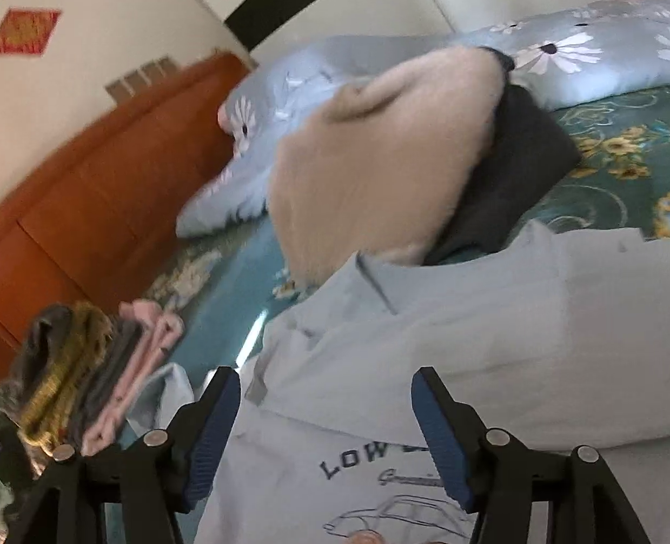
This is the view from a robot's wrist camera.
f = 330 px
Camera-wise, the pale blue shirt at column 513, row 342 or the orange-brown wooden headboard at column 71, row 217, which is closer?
It's the pale blue shirt.

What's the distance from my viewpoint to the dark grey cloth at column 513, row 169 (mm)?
That's 276 mm.

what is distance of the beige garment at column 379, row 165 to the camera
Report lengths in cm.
Close to 34.2 cm.

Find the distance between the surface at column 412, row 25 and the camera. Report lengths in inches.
Depth: 49.4 in.

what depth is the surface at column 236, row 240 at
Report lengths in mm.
That's 748 mm.

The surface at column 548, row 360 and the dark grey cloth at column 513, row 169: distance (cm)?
Looks like 19.9 cm.

